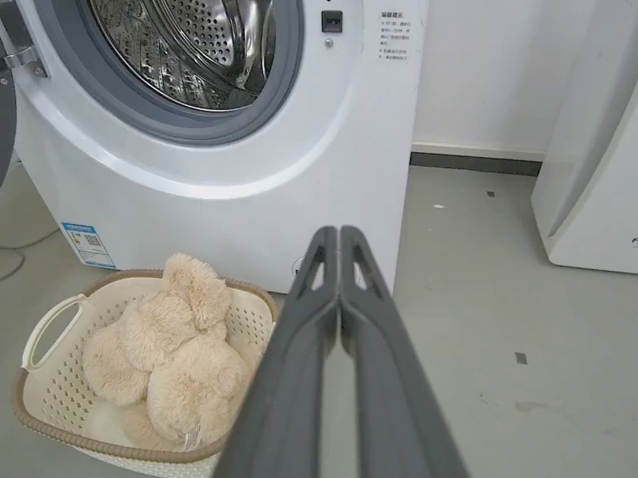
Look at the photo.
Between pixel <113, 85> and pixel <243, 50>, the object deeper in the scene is pixel <243, 50>.
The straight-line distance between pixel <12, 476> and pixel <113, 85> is 550 mm.
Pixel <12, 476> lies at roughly 544 mm from the camera.
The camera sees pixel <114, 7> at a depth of 699 mm.
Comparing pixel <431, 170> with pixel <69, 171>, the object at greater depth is pixel <431, 170>.
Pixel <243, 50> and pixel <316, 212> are 472 mm apart.
